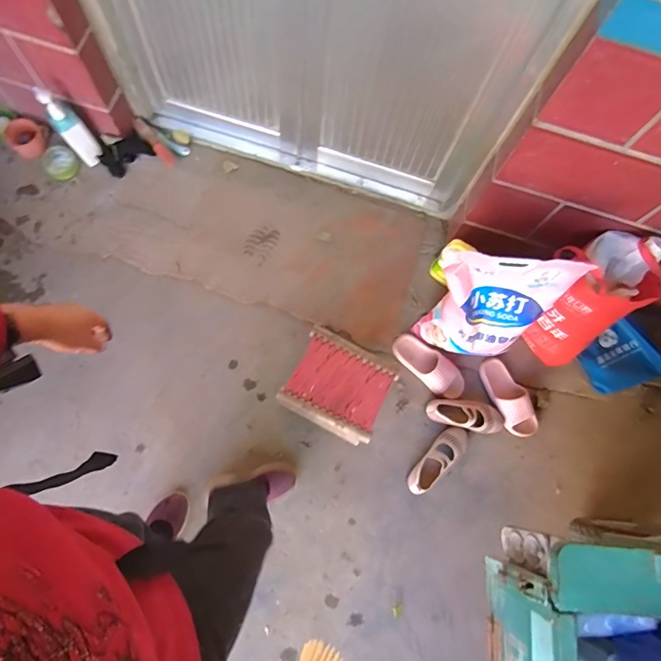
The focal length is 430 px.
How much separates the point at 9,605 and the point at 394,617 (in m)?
1.251

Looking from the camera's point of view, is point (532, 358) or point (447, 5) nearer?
point (447, 5)

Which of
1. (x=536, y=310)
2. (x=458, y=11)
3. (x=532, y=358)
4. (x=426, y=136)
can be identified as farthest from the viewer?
(x=532, y=358)

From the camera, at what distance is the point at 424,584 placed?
126.6cm

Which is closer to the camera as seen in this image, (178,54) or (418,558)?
(418,558)

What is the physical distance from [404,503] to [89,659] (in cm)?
118.3

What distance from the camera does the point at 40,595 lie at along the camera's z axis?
0.242m

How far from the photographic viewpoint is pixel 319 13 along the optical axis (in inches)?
44.12

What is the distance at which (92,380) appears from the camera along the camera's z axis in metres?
1.379

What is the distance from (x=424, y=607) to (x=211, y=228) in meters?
1.366

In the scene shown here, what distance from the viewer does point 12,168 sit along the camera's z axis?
153.0cm

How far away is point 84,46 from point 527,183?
50.58 inches

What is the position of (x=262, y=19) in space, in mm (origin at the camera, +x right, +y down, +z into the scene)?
(-187, -856, 1192)

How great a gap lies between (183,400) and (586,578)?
113.5 centimetres

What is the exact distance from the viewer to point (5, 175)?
1528 millimetres

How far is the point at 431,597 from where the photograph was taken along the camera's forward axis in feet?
4.145

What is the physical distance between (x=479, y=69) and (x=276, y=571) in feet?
4.757

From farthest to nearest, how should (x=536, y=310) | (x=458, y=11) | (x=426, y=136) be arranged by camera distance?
(x=426, y=136) → (x=536, y=310) → (x=458, y=11)

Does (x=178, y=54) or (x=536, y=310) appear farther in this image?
(x=178, y=54)

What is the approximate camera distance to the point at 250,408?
138.6 cm

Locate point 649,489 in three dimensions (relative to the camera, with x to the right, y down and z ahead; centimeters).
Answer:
(101.4, 50.5, 137.6)

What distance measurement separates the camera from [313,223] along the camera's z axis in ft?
4.947

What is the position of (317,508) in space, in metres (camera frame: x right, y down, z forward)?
(-0.037, 0.527, 1.281)
